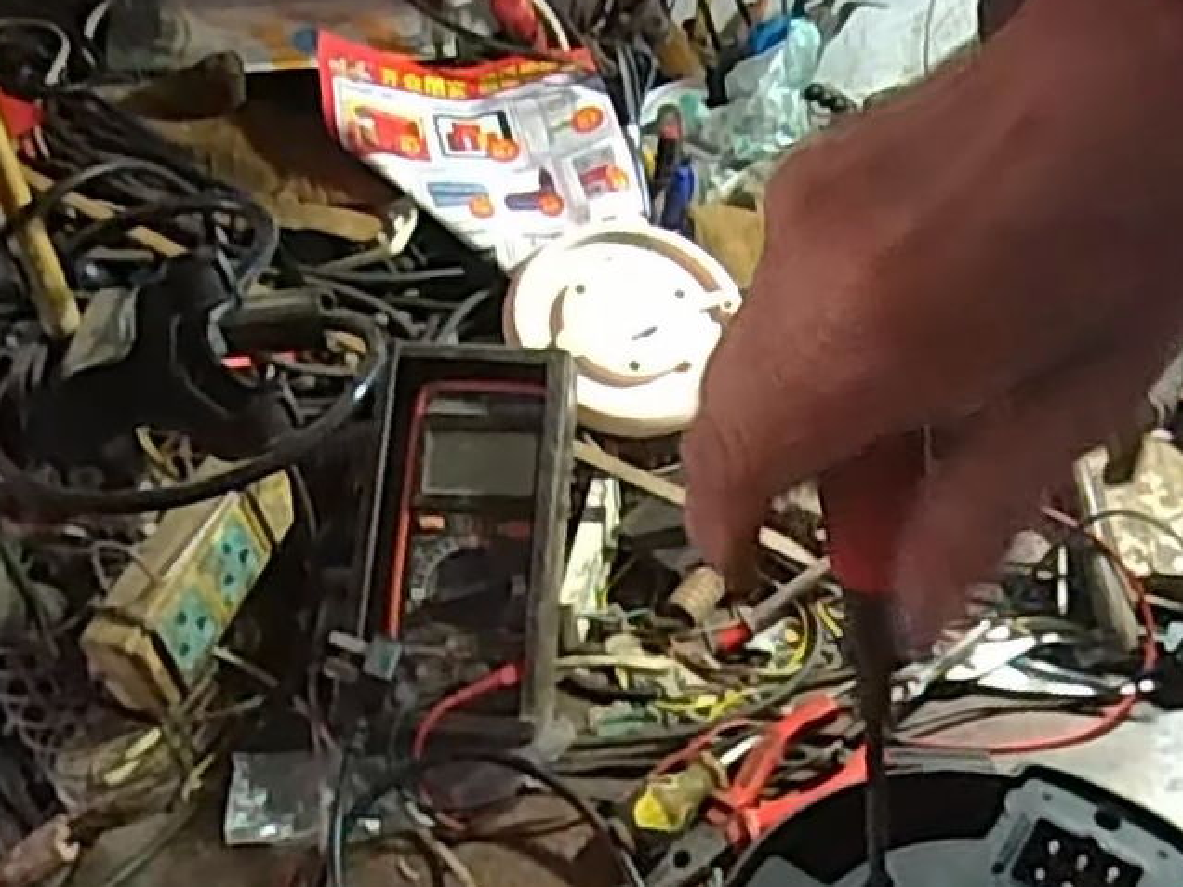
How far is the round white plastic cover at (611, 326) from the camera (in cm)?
81.4
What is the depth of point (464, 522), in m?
0.655
